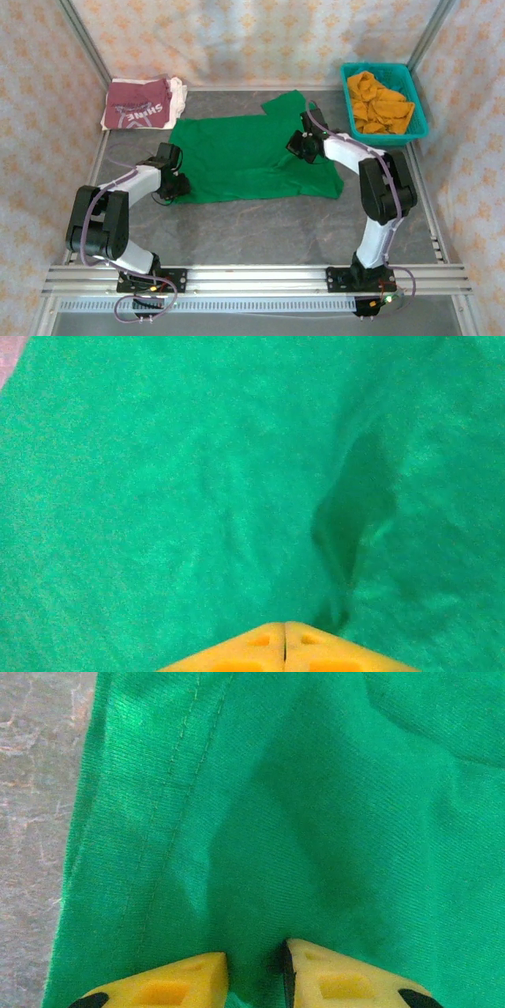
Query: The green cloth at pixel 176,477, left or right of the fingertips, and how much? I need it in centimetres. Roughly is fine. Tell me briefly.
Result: Roughly 5 cm to the left.
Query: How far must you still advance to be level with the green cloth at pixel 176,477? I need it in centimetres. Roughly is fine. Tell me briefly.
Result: About 9 cm, forward only.
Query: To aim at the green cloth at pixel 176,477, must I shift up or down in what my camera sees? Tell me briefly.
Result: Should be up.
